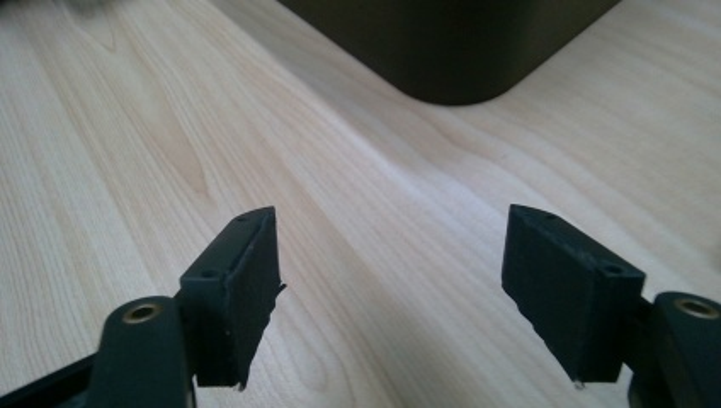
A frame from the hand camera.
Input: How much distance separates the camera from the box located at (451,51) in centimetres? Just the number.
Output: 15.9
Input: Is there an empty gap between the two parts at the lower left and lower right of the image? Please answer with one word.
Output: Yes
Input: Depth-wise, the surface at (213,208) or the surface at (565,357): which comes first?
Output: surface at (565,357)
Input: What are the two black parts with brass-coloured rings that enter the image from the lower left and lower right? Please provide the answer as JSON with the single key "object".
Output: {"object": "gripper jaws"}
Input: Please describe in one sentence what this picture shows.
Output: The picture shows the two black jaws of an open gripper above a pale wood-grain surface, with part of a dark, round-cornered object at the top.
Input: camera-to-surface at (422,65) minus camera-to-surface at (504,296) in centimetres? Just the number.
Output: 3.0
